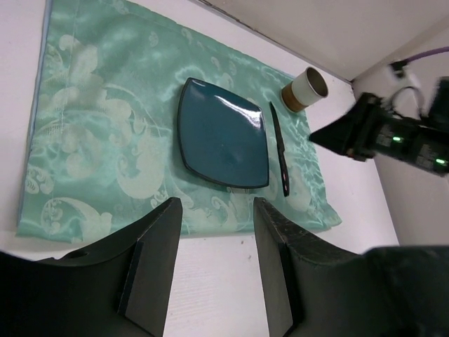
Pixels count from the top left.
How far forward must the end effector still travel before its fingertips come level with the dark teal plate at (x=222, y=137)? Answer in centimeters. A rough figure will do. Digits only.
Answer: 26
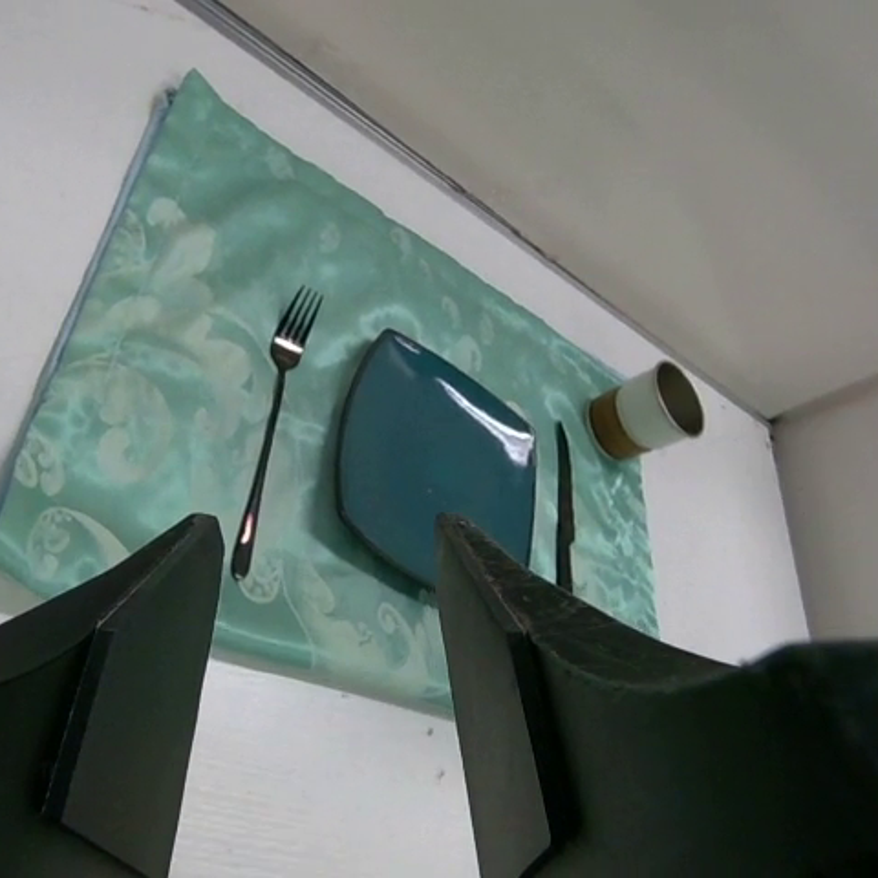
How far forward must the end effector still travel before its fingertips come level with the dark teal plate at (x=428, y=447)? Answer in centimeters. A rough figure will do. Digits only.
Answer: 25
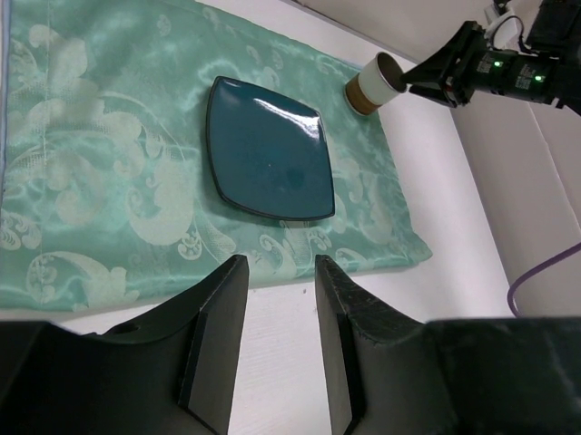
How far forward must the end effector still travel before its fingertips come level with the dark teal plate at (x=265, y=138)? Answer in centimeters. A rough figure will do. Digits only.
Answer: 29
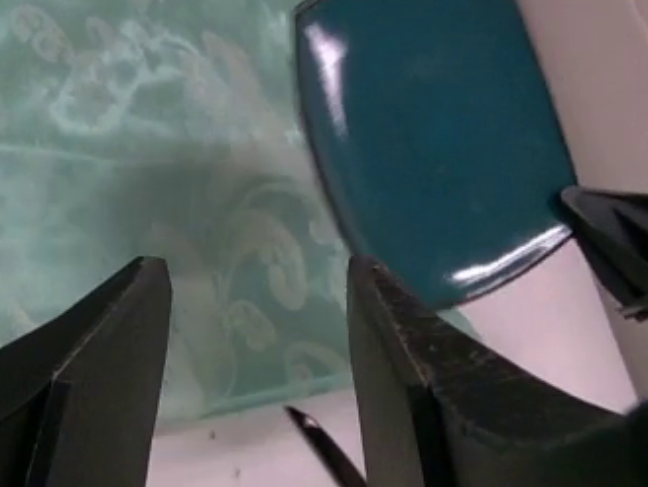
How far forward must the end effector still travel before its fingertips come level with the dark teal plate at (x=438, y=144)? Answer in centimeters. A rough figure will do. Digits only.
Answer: 20
